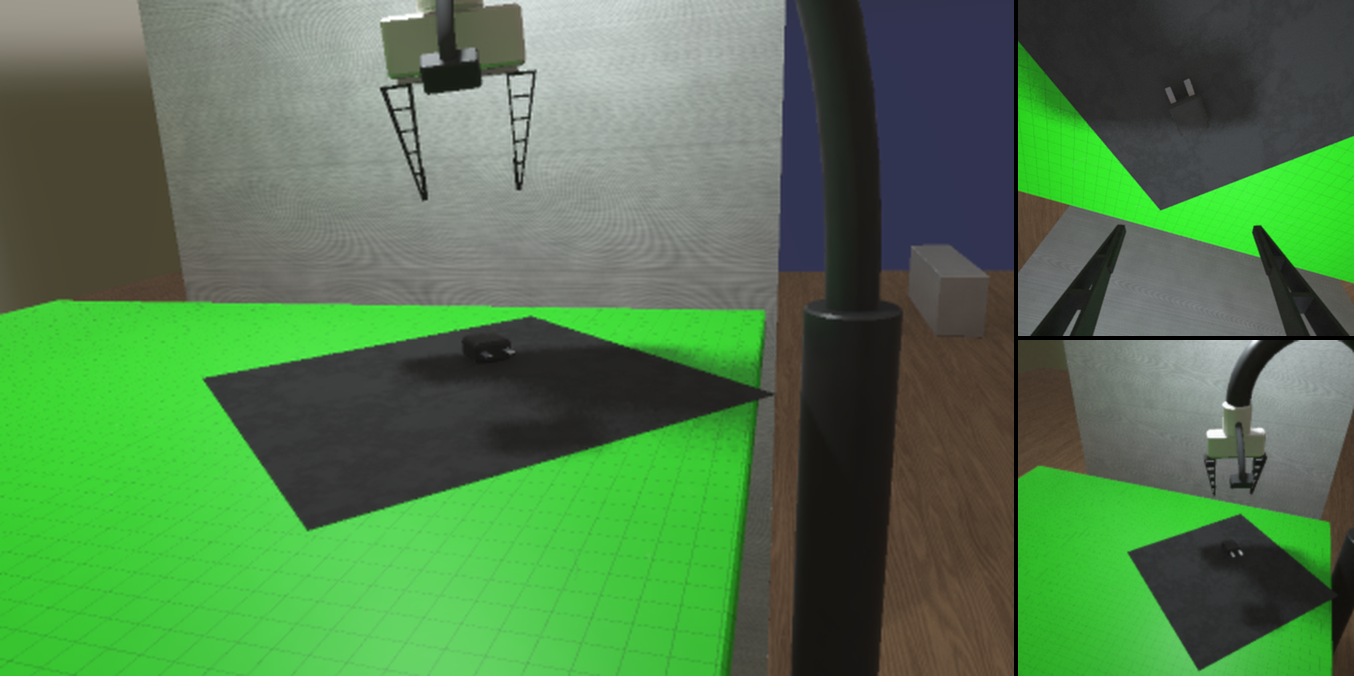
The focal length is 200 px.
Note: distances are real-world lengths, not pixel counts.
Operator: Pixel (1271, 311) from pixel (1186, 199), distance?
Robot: 54.7 cm
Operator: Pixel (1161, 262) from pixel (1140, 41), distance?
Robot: 59.0 cm
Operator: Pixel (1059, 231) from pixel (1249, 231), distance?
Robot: 54.5 cm
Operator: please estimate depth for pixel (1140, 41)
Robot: 20.6 cm
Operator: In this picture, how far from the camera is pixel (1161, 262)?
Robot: 62.1 cm
